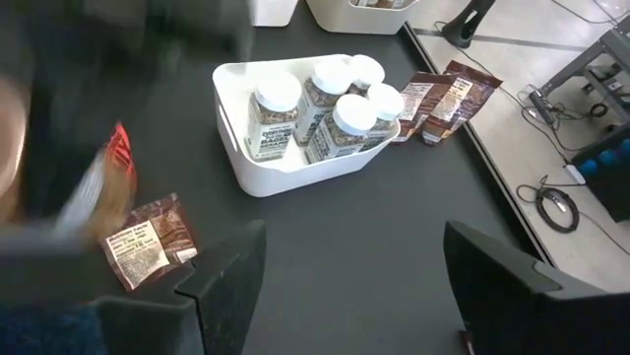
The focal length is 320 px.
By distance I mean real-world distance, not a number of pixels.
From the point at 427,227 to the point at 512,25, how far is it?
3.308m

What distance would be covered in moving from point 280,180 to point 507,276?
0.944ft

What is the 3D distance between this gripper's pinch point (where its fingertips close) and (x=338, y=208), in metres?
0.289

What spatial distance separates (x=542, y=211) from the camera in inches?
68.76

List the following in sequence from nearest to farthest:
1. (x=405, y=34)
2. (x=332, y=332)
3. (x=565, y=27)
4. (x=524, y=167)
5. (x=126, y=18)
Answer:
(x=126, y=18)
(x=332, y=332)
(x=405, y=34)
(x=524, y=167)
(x=565, y=27)

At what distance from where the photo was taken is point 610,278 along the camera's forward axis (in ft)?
5.452

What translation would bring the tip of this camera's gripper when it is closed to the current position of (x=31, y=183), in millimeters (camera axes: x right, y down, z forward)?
(-111, -17, 1)

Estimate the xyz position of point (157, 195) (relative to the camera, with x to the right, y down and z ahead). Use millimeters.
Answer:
(-169, 17, 337)

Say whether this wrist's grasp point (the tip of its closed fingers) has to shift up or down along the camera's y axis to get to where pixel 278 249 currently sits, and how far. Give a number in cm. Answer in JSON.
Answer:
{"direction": "down", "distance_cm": 5.8}

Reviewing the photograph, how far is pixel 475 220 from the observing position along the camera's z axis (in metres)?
0.455

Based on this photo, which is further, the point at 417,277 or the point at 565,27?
the point at 565,27

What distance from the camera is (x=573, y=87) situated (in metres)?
2.599

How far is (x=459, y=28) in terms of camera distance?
2.350 meters

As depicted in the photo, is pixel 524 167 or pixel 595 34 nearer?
pixel 524 167

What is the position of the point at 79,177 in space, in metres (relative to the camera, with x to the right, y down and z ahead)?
(-0.093, -0.001, 0.123)

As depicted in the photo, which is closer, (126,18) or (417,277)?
(126,18)

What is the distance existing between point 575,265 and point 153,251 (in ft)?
6.696

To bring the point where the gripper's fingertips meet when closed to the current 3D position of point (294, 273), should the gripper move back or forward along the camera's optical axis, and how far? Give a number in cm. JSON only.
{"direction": "forward", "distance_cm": 23.1}

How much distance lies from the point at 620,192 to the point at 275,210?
2.395 m

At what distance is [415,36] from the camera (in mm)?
612

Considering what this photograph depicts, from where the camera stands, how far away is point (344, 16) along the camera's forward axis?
21.41 inches

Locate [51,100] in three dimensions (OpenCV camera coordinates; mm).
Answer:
(-89, -27, 106)

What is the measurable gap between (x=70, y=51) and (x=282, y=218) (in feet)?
0.925

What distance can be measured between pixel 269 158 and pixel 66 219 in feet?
0.868

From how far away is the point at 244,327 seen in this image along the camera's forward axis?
0.085 meters

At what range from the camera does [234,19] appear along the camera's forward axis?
10.3 centimetres

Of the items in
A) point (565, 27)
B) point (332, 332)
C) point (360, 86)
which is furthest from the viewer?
point (565, 27)
